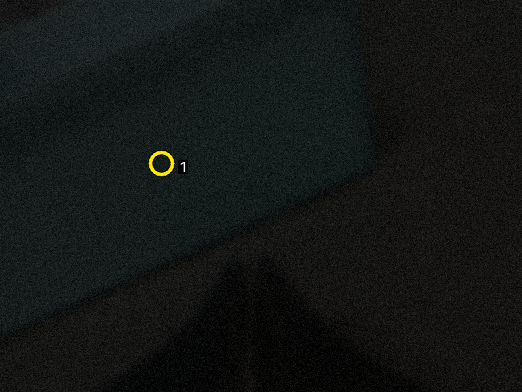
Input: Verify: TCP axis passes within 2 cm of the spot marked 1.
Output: no
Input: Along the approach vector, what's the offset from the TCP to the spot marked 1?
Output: 6.9 cm forward.
